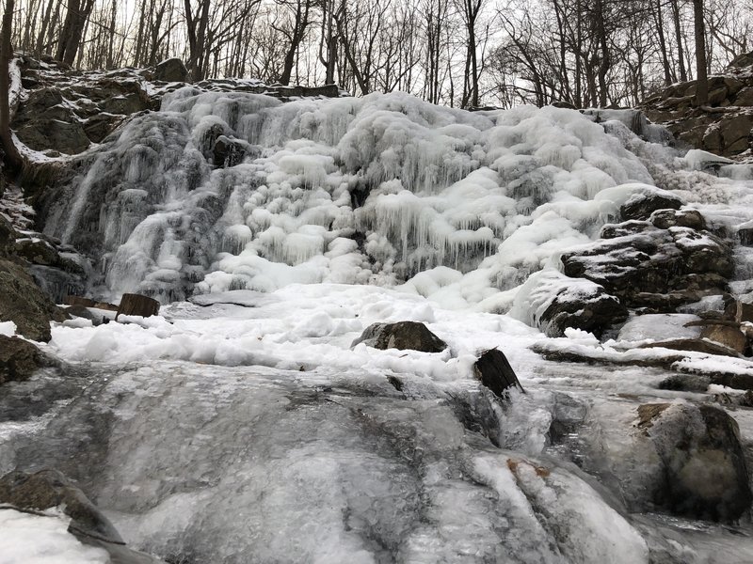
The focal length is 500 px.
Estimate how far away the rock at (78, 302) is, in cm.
537.1
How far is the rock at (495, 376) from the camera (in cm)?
285.4
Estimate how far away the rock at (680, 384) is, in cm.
317.8
